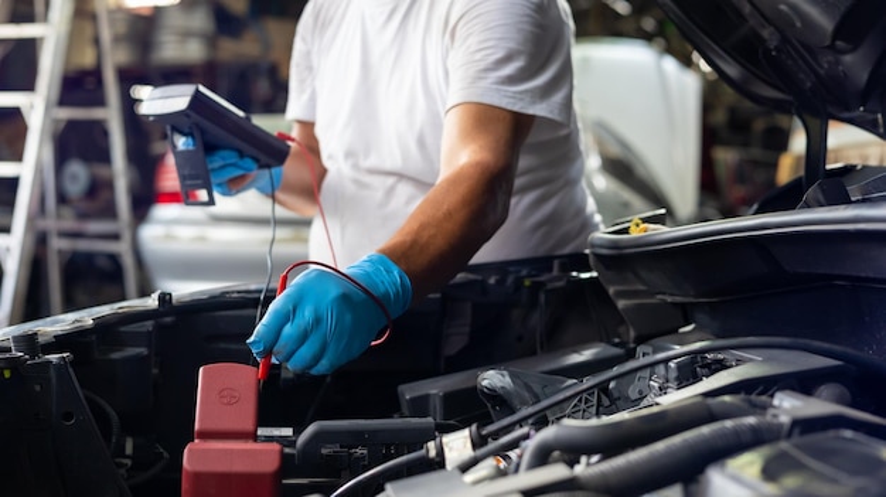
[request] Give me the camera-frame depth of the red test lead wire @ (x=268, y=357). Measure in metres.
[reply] roughly 1.434 metres
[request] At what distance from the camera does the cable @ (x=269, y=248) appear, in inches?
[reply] roughly 69.7 inches
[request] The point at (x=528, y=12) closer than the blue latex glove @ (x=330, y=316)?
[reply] no
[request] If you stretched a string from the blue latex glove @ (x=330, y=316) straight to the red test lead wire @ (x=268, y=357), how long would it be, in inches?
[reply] roughly 3.1 inches
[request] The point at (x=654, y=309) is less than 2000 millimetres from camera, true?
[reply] yes
